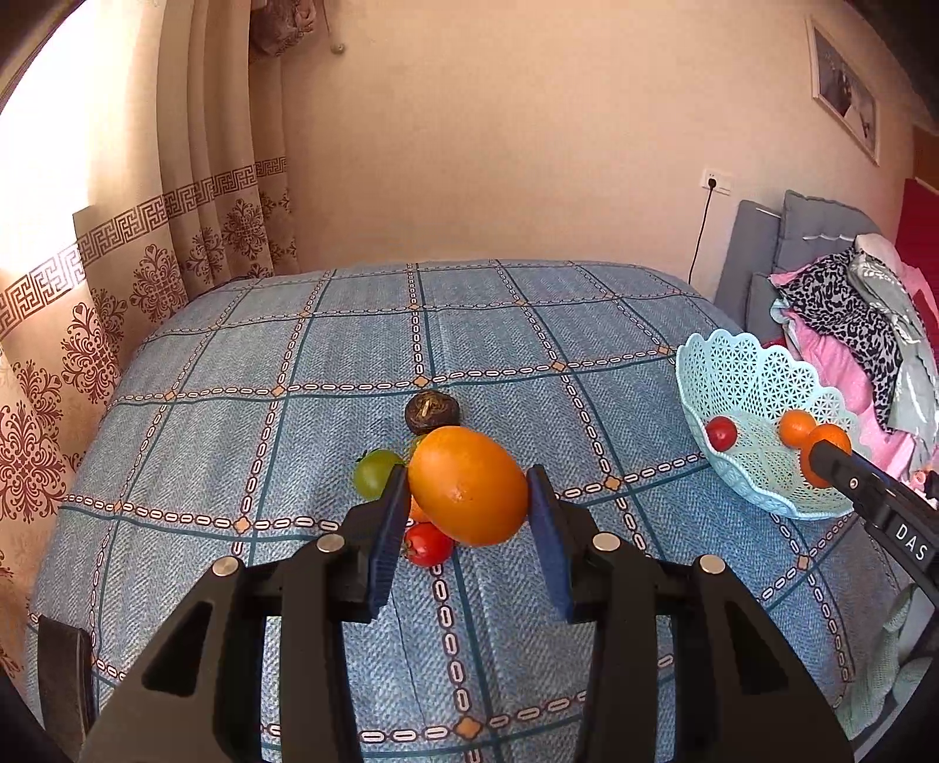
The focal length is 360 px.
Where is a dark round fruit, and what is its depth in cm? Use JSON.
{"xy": [432, 409], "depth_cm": 25.3}
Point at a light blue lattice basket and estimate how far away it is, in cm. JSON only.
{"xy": [745, 382], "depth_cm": 28.2}
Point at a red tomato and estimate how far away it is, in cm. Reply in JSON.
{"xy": [722, 430], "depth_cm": 22.9}
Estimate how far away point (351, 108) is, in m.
0.79
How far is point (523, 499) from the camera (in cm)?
11.0
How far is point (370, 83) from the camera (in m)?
0.74
